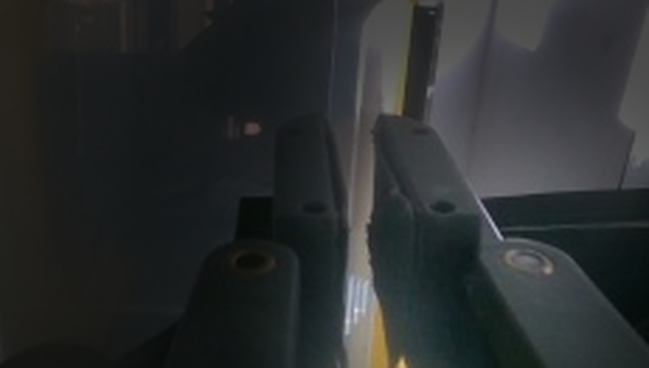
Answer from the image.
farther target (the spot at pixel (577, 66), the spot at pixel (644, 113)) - the spot at pixel (577, 66)
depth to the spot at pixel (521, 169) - 3.75 m
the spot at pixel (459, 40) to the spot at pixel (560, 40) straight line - 0.83 m
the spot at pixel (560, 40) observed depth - 3.46 m
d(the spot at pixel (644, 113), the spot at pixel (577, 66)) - 0.64 m
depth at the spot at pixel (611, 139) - 3.04 m
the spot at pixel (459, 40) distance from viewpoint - 4.16 m
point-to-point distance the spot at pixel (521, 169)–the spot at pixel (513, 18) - 0.99 m
